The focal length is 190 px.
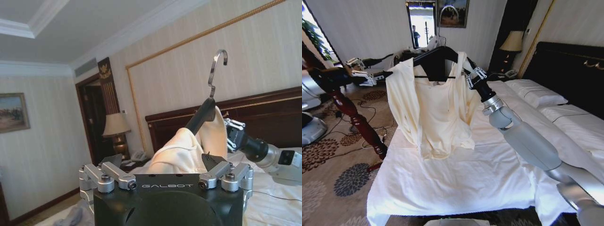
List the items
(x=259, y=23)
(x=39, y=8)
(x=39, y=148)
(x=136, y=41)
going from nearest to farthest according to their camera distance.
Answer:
(x=259, y=23) < (x=39, y=8) < (x=136, y=41) < (x=39, y=148)

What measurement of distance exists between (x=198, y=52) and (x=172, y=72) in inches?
15.75

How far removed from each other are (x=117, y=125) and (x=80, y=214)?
1.603 m

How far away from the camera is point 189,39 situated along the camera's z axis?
2179mm

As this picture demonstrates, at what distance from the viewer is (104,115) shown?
3848 mm

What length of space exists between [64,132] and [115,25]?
2.157 metres

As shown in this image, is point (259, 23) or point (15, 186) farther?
point (15, 186)

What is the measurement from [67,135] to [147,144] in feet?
5.592

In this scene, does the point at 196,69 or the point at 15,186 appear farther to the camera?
the point at 15,186

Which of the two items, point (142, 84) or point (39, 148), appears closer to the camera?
point (142, 84)

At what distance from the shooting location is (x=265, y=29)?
173.0 centimetres

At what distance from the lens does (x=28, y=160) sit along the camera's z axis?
118.33 inches

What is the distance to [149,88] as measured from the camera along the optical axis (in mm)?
2643

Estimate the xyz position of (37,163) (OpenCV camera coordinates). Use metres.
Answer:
(-1.917, 0.804, 3.101)

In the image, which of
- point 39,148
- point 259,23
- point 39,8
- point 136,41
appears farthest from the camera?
point 39,148

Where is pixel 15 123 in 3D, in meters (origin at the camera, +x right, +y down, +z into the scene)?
(-2.168, 0.137, 2.933)

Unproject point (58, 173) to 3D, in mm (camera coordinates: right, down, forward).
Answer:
(-1688, 1048, 3327)

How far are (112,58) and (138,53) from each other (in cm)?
57.1

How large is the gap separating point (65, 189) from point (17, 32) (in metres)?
2.633

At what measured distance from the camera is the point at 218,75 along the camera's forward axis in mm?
2041

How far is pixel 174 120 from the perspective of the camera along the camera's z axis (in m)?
2.401

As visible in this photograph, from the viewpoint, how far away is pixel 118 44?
2.887 metres

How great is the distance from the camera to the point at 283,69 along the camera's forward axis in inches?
66.75
